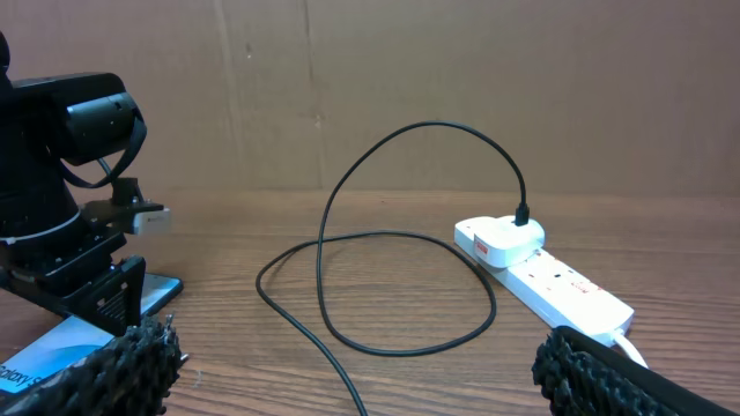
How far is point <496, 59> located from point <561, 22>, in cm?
9.3
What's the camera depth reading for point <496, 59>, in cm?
53.6
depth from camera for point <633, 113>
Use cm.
53.9
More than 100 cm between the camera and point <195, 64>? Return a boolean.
False
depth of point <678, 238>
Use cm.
46.0
